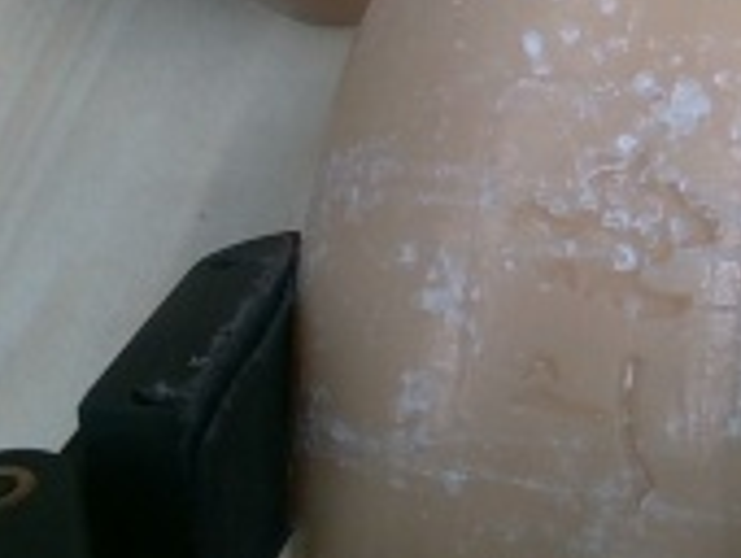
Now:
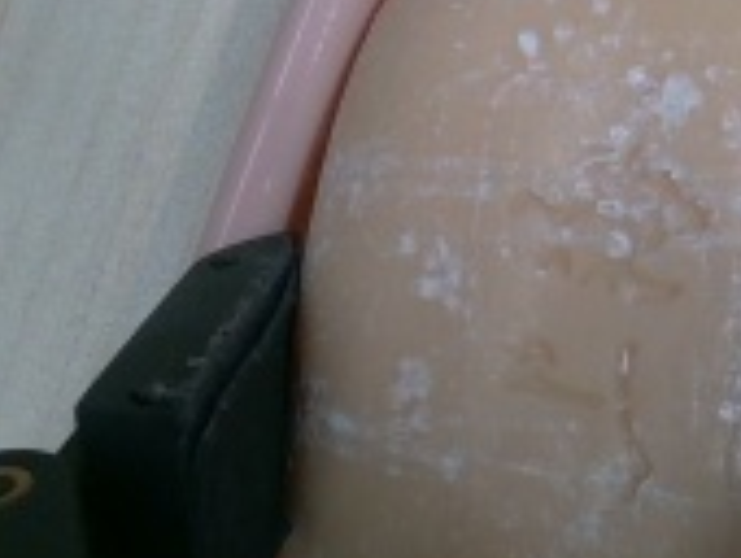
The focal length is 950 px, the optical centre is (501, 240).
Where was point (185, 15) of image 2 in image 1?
out of view
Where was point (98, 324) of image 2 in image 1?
out of view
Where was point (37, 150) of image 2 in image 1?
out of view
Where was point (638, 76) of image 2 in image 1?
moved
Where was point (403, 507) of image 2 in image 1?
moved
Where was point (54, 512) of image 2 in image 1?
on the gripper
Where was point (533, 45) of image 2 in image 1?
moved
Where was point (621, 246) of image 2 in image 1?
moved
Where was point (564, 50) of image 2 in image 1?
moved
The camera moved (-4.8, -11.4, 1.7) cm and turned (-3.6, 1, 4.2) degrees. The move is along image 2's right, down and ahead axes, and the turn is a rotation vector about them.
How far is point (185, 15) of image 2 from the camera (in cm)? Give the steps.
Match in image 1: out of view, so can't triangulate
Depth: about 13.2 cm
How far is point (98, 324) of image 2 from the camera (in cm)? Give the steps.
Match in image 1: out of view, so can't triangulate
Depth: about 13.3 cm
